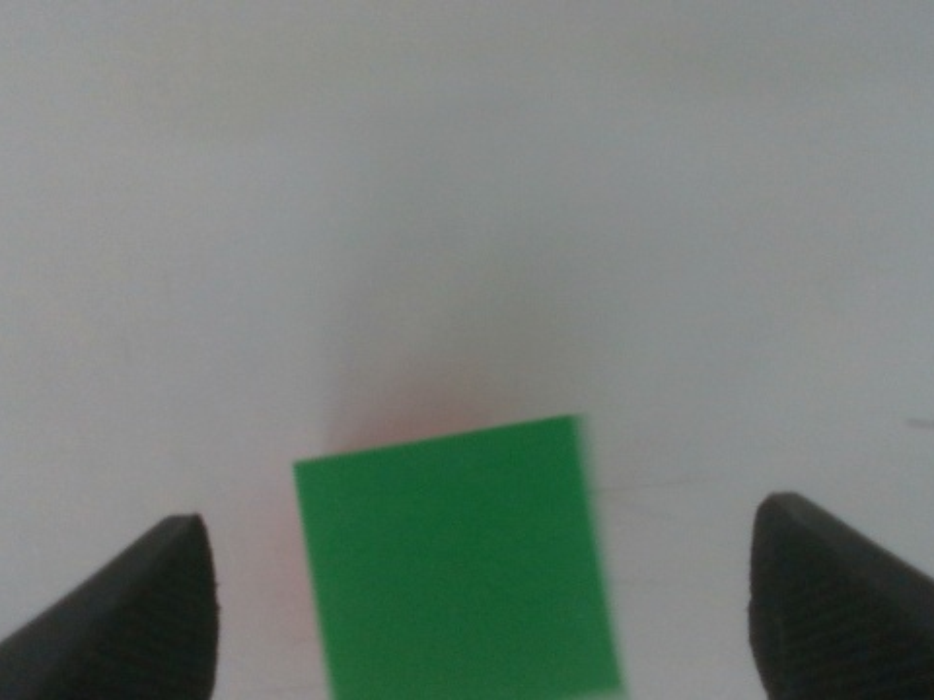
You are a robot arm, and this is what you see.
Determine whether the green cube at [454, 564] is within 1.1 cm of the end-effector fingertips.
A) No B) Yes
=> A)
